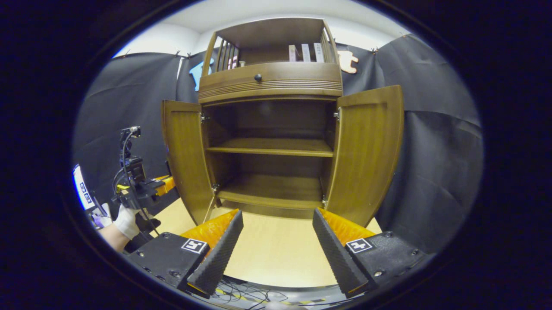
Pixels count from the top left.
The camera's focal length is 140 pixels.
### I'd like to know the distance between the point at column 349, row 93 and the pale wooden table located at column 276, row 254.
43.4 inches

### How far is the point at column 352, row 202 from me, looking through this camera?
10.7 inches

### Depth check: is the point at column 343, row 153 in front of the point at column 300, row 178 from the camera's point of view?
yes

